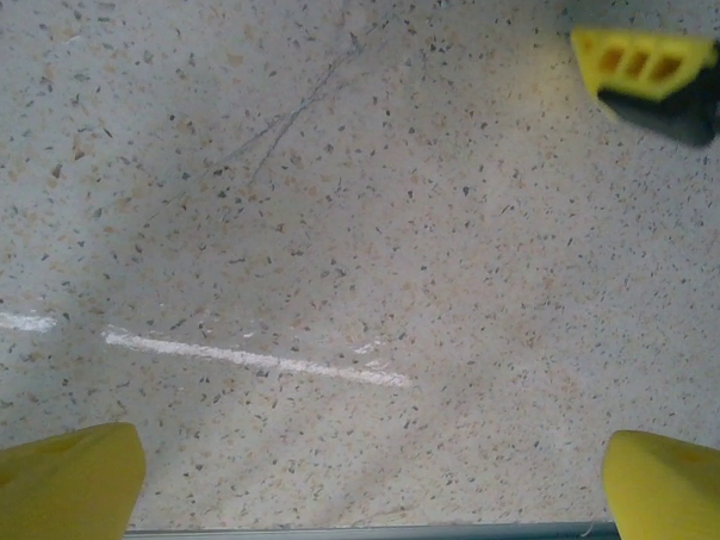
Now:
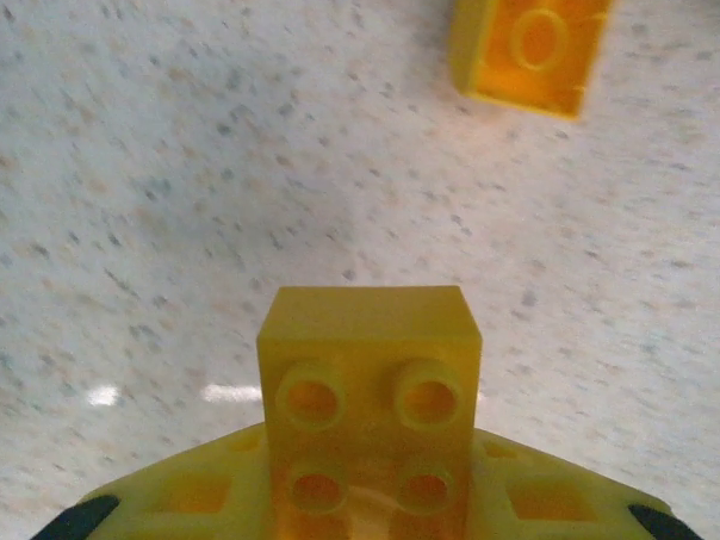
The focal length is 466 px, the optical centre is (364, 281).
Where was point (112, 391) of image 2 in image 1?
out of view
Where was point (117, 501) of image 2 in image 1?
on the gripper
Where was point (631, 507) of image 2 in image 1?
on the gripper
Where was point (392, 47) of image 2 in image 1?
out of view
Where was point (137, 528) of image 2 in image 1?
on the gripper
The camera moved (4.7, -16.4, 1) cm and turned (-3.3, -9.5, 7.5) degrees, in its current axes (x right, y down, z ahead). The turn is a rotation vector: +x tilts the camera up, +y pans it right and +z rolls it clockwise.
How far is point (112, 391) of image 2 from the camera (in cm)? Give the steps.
Match in image 1: out of view, so can't triangulate
Depth ≈ 13.3 cm
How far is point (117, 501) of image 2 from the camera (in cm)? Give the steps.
Match in image 1: it moves with the camera, so can't triangulate
Depth ≈ 6.2 cm
